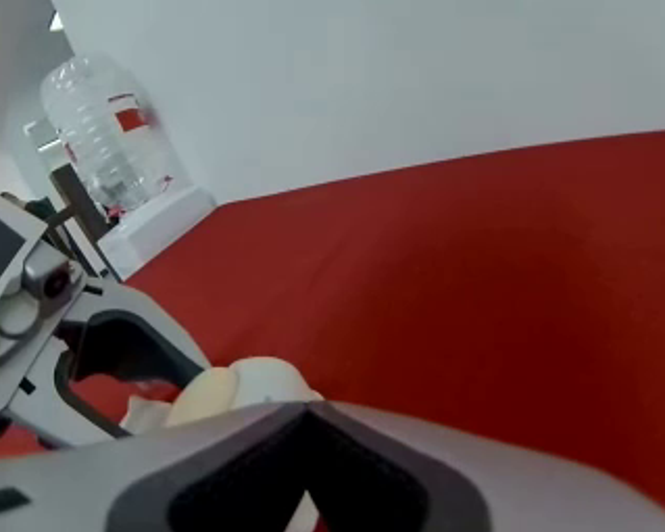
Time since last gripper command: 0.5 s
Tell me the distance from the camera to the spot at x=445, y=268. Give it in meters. roughly 0.307 meters
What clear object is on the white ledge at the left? Bottle
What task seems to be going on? A gripper seems to be handling or reaching for pale objects over a red surface.
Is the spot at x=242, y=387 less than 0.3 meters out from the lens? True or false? true
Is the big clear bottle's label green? No, it's red and white.
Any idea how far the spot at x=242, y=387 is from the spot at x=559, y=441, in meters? roughly 0.182 meters
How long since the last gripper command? It has been 0.5 s since the last gripper command.
